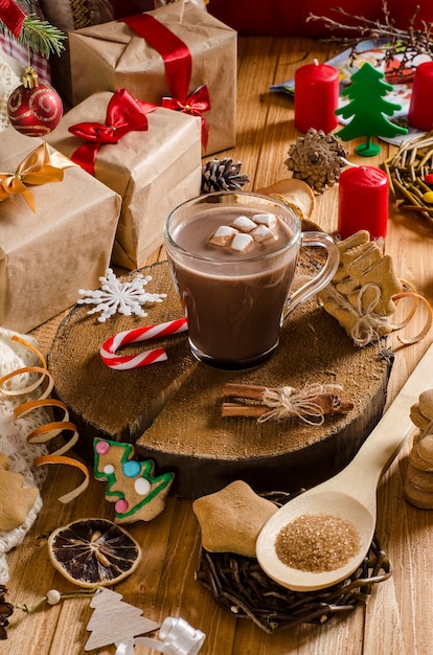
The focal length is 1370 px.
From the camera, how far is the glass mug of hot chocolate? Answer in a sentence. The camera is separated from the glass mug of hot chocolate by 0.806 m.
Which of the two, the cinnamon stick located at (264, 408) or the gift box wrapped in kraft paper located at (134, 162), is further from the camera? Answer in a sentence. Between the cinnamon stick located at (264, 408) and the gift box wrapped in kraft paper located at (134, 162), the greater distance from the camera belongs to the gift box wrapped in kraft paper.
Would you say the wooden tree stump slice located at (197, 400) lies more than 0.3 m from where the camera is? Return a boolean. true
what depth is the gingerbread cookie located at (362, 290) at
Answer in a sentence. From the look of it, the gingerbread cookie located at (362, 290) is 0.860 m from the camera.
